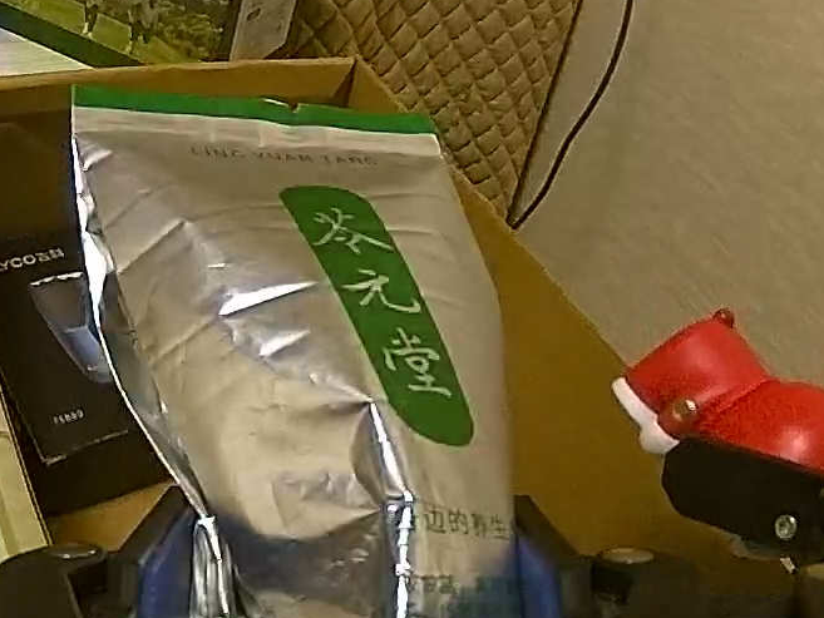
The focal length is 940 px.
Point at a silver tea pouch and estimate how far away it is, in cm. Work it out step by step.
Position in the image: (291, 297)
Endpoints: (155, 447), (505, 402)
Apparent span = sqrt((505 - 155)**2 + (447 - 402)**2) = 353 px
Actual span ~ 5.4 cm
Distance from the camera = focal length * actual span / apparent span = 940 * 5.4 / 353 = 14.4 cm
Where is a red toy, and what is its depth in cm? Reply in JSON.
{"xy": [702, 381], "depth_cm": 21.3}
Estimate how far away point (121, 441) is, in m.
0.360
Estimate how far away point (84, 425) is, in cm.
35.5
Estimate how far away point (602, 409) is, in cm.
34.5
